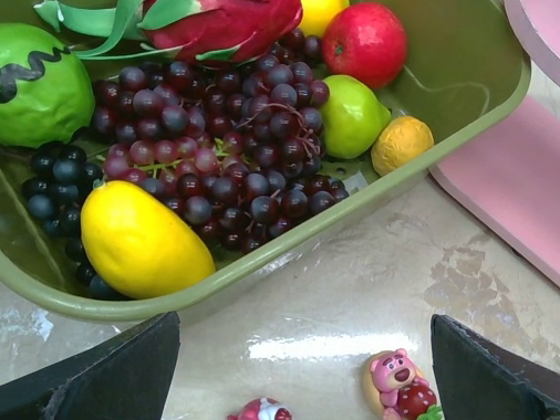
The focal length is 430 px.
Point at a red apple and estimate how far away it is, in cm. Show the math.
Pixel: (365, 42)
Edge pixels: (326, 27), (405, 56)
Size in pixels = sqrt((405 - 326)^2 + (56 - 27)^2) = 84 px
True size ≈ 7.8 cm
Distance from the camera = focal length * true size / size in pixels = 430 * 7.8 / 84 = 39.9 cm
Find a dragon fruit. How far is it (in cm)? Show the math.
Pixel: (205, 23)
Edge pixels: (50, 24), (297, 24)
Size in pixels = 297 - 50 = 247 px
True size ≈ 18.8 cm
Distance from the camera = focal length * true size / size in pixels = 430 * 18.8 / 247 = 32.7 cm
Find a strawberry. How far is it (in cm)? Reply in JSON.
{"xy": [416, 405], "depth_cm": 32.9}
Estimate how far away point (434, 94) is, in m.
0.419
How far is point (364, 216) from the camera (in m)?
0.433
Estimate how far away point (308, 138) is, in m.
0.345
